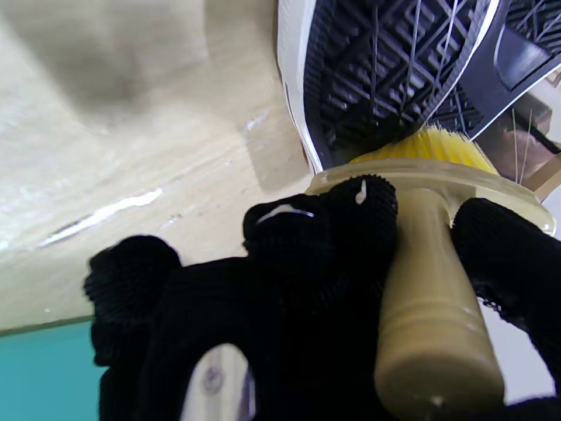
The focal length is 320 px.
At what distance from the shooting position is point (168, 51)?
11.9cm

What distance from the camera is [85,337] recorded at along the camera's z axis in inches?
8.94

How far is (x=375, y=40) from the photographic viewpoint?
0.111m

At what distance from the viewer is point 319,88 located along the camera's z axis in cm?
12.4

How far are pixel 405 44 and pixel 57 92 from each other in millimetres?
121

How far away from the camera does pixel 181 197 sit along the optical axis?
199mm

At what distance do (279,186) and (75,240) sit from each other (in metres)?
0.155

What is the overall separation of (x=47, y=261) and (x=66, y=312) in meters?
0.069

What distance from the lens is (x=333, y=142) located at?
0.155 metres

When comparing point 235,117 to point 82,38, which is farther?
point 235,117

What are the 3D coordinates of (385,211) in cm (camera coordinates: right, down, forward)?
(2.4, 0.0, 7.1)

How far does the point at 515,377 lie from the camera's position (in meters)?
0.449

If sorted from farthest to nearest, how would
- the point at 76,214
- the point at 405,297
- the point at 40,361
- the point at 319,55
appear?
the point at 40,361
the point at 76,214
the point at 319,55
the point at 405,297

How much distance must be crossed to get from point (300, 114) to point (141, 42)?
0.206 ft

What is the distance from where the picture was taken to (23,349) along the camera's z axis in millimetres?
193

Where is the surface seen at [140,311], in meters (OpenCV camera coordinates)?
(-0.029, 0.021, 0.069)

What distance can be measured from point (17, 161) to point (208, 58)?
0.255 ft

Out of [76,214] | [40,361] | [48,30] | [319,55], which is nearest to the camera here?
[48,30]

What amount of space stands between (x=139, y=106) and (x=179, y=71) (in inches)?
0.83

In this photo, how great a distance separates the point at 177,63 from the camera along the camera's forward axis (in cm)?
12.5

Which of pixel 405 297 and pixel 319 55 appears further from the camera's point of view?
pixel 319 55

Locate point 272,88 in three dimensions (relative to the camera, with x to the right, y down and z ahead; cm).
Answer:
(-0.4, -6.6, 17.2)

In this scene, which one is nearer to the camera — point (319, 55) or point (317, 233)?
point (317, 233)
